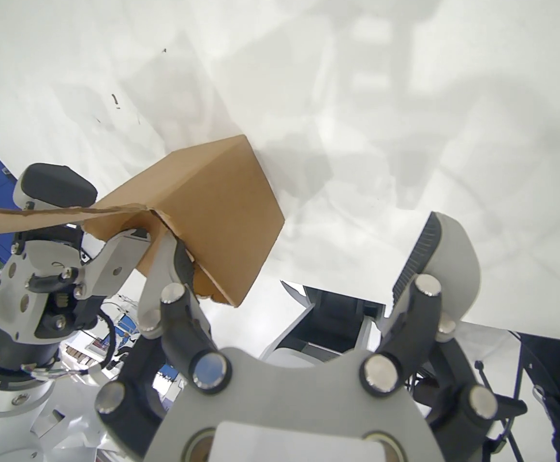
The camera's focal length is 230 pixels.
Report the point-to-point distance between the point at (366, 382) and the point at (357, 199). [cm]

Roughly 11.1 cm in a straight line.

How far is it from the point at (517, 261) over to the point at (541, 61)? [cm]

Approximately 11.3 cm.

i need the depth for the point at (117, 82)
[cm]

Roughly 16.0 cm from the viewpoint.

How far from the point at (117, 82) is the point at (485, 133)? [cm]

I'd say 22.9 cm.

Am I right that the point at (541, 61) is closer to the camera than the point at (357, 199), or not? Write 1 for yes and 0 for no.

1

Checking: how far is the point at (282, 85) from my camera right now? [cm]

11.5 cm.

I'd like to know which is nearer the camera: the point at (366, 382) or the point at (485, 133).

The point at (366, 382) is closest.

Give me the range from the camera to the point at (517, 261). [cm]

The depth is 12.9 cm.

